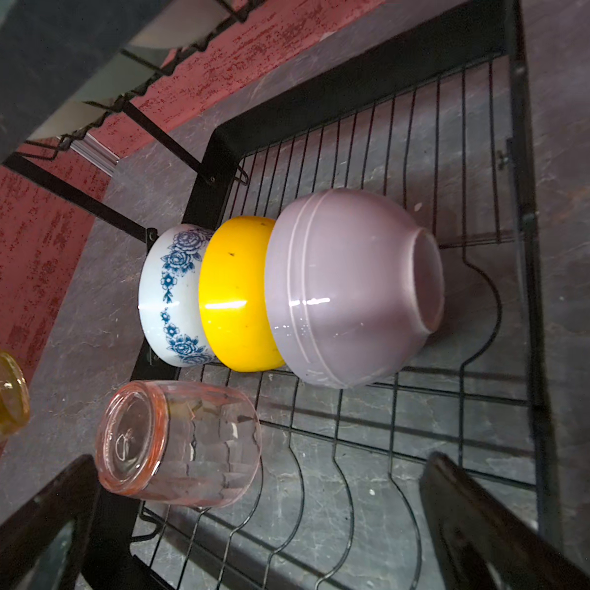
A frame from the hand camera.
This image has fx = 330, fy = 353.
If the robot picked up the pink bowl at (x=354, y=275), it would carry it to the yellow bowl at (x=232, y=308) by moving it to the left in the frame.
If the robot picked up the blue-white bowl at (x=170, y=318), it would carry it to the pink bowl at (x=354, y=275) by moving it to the right in the frame.
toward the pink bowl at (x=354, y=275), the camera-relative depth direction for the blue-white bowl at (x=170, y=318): closer
